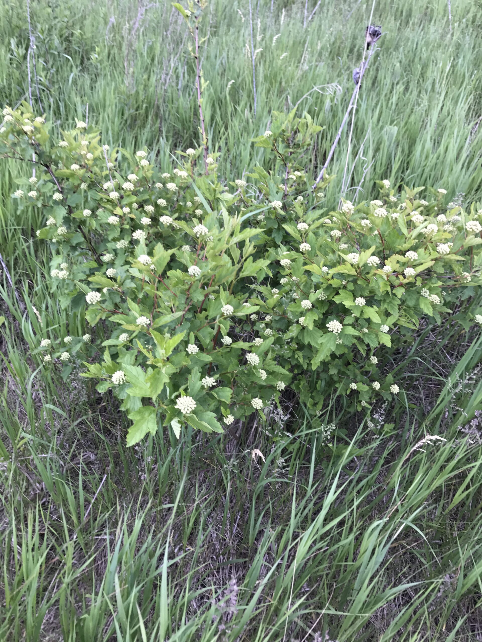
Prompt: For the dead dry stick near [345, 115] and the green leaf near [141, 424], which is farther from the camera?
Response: The dead dry stick is deeper.

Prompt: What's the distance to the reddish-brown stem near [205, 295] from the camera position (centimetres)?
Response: I'd say 77.2 cm.

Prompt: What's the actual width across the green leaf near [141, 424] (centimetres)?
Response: About 4.4 cm, judging by the image.

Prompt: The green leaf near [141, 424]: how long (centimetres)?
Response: 6.6 cm.

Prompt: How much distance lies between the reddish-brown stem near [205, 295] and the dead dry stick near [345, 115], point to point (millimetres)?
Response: It comes to 717 mm.

